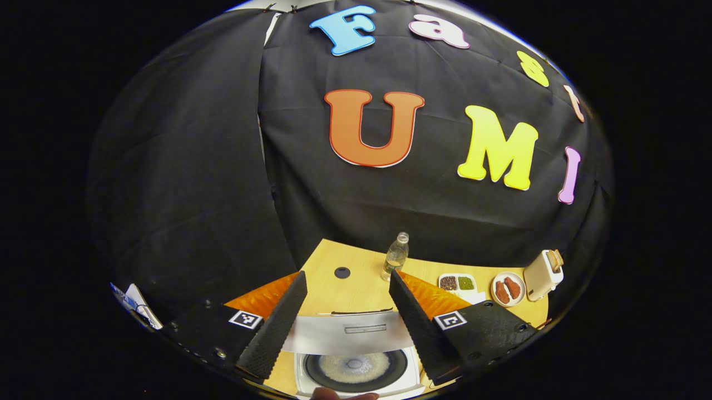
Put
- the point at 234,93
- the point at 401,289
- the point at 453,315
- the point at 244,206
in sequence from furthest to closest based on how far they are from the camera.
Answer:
the point at 244,206, the point at 234,93, the point at 401,289, the point at 453,315

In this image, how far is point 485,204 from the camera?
1.805 feet

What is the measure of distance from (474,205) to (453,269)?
0.956ft

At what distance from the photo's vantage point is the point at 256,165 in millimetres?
599

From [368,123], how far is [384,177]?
22.4 cm

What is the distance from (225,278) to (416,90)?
1112 millimetres

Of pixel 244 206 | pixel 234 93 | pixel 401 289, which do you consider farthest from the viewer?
pixel 244 206

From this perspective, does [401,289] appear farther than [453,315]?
Yes

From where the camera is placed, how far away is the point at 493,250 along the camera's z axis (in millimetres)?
616

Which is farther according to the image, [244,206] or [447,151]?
[244,206]

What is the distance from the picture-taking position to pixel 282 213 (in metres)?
0.786

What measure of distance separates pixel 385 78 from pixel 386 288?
0.785 m

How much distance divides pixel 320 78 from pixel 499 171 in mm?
756

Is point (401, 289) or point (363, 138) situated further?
point (363, 138)

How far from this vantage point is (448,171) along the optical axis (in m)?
0.550

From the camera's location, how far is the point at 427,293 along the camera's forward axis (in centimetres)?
10.6

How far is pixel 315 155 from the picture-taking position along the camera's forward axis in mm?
634

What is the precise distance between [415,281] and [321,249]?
1.871 feet

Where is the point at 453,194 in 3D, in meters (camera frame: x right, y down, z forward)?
(0.358, -0.034, 0.575)

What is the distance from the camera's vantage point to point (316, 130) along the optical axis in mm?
584

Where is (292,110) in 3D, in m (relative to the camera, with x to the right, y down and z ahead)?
(-0.233, -0.392, 0.548)

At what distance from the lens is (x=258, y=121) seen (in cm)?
56.8

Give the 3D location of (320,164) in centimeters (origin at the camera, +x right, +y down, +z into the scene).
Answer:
(-13.2, -16.7, 64.7)
